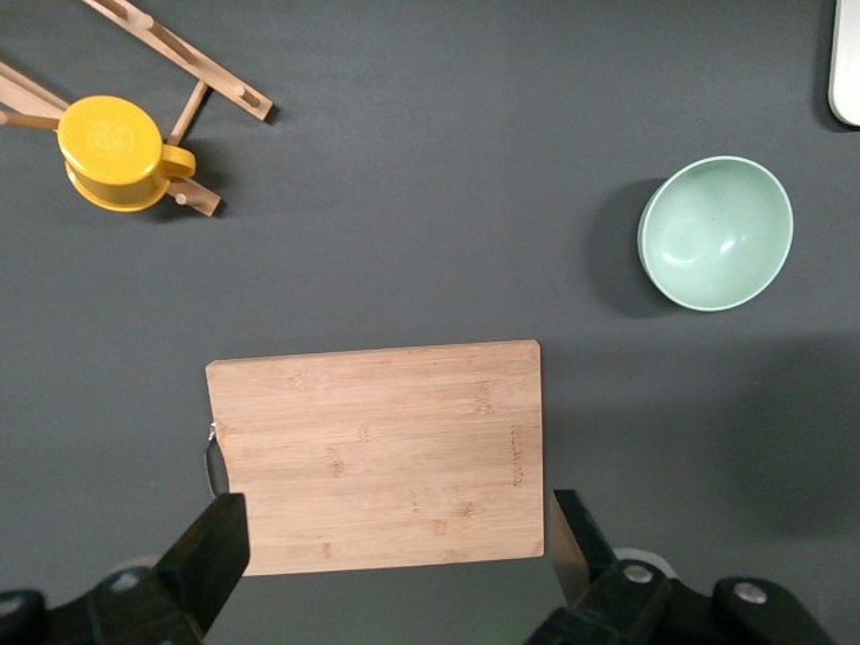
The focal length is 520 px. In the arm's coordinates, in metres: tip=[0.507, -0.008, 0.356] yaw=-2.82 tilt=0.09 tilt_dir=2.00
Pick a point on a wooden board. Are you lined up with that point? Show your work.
Wooden board: at (375, 457)
Spot straight below the gripper: (420, 328)
Error right in the picture ≈ -0.049 m
Error up in the picture ≈ -0.131 m
Picture right, in the arm's axes = (cos(yaw), sin(yaw)) = (cos(-2.82), sin(-2.82)) = (-0.949, -0.316)
Picture up, in the arm's axes = (-sin(yaw), cos(yaw)) = (0.316, -0.949)
Move = error right × picture right + error up × picture up = -0.049 × (-0.949, -0.316) + (-0.131) × (0.316, -0.949) = (0.005, 0.140) m
Target = tip + move = (0.507, -0.008) + (0.005, 0.140) = (0.512, 0.132) m
Length of the move = √(0.005² + 0.140²) = 0.140 m
Lined up (within 0.02 m)? 0.140 ≥ 0.02, so no
